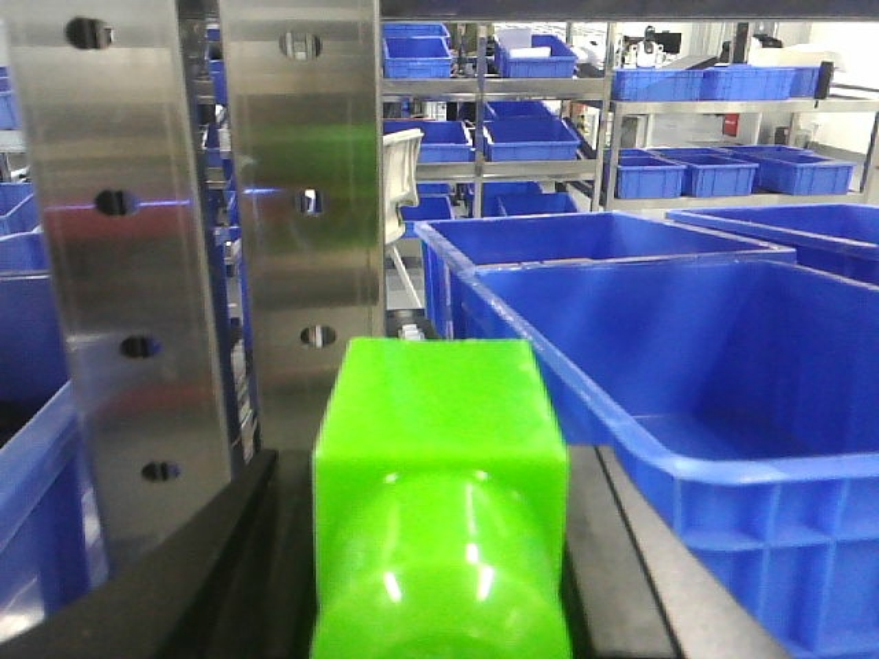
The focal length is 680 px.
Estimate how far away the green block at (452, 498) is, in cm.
8.7
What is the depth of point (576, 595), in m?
0.081
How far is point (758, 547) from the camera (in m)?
0.253
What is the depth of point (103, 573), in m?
0.255
